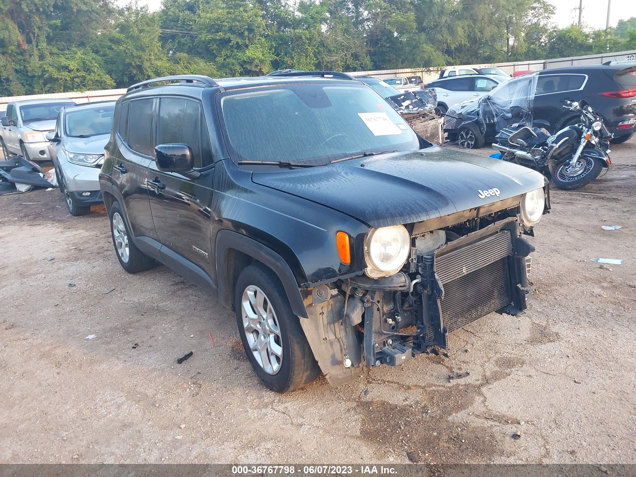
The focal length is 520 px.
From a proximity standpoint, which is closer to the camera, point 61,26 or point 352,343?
point 352,343

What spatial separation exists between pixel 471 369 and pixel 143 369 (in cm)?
239

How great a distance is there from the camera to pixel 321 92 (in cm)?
417

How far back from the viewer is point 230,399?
11.2 ft

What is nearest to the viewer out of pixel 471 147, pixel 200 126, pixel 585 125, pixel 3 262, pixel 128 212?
pixel 200 126

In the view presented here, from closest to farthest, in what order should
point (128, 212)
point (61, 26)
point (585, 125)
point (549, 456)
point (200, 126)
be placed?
point (549, 456), point (200, 126), point (128, 212), point (585, 125), point (61, 26)

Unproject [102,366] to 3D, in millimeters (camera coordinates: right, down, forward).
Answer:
(-1663, 986, 3994)

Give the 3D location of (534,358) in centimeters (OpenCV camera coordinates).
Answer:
(150, 83, 358)

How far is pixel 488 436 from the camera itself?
9.34 ft

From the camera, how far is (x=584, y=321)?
4.02 metres

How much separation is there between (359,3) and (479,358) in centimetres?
4670

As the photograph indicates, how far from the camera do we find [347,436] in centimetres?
295

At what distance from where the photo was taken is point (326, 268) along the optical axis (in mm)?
2756

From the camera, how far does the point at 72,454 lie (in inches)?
119

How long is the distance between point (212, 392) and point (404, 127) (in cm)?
262

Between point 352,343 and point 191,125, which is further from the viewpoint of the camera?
point 191,125

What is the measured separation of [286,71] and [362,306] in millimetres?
2832

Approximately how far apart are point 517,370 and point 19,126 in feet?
45.6

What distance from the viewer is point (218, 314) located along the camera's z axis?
471cm

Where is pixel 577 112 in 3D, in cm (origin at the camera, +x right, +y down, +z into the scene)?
(494, -239, 984)

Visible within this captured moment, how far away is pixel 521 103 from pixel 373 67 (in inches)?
1415

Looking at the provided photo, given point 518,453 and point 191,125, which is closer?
point 518,453

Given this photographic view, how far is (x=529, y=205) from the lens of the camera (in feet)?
11.5
